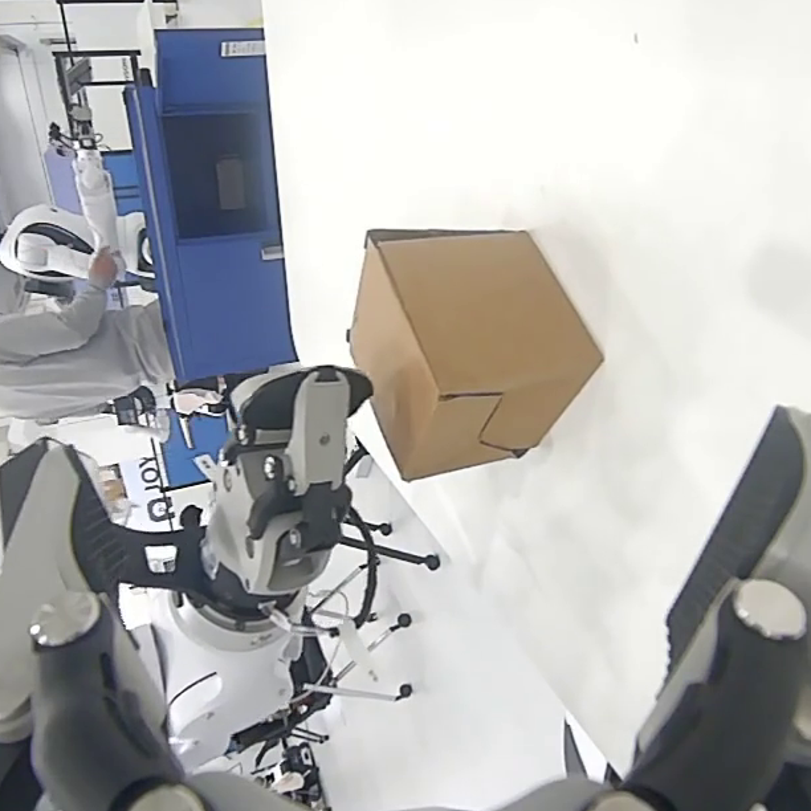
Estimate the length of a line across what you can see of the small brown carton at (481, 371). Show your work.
True span ≈ 11.1 cm
Edges: (449, 231), (501, 458)
Apparent span = √((501 - 449)² + (458 - 231)²) = 233 px
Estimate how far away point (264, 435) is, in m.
0.31
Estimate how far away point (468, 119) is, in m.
0.34
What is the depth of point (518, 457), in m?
0.33
